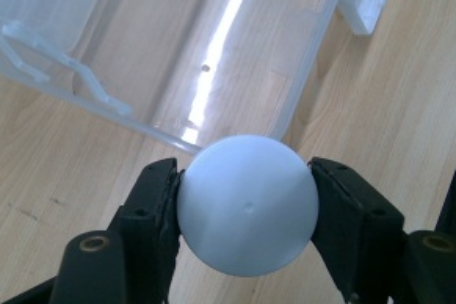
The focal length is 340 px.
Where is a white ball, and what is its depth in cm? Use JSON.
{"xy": [248, 199], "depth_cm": 8.8}
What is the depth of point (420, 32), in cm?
28.7
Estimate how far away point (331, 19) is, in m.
0.292
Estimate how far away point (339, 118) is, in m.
0.284
